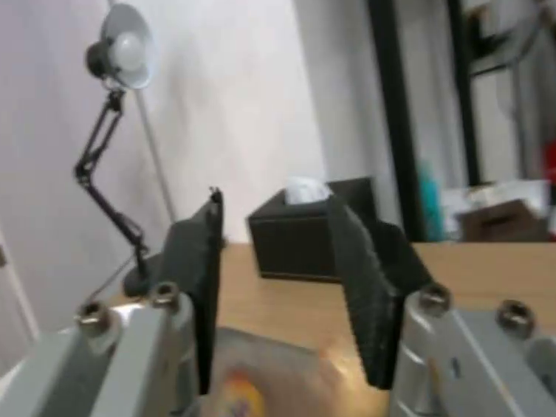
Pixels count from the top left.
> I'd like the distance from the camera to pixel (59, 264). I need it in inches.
The estimated depth of pixel (59, 264) from the camera is 38.4 inches.
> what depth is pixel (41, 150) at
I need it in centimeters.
In this image, the depth of pixel (41, 150) is roughly 94.7 centimeters.
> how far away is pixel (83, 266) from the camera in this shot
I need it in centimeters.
From where the picture was taken, pixel (83, 266) is about 104.9 centimeters away.
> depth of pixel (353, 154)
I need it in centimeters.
The distance from the camera to pixel (353, 154) is 76.2 centimeters.
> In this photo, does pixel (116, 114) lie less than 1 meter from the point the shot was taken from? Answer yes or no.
yes
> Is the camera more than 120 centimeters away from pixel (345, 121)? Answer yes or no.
no
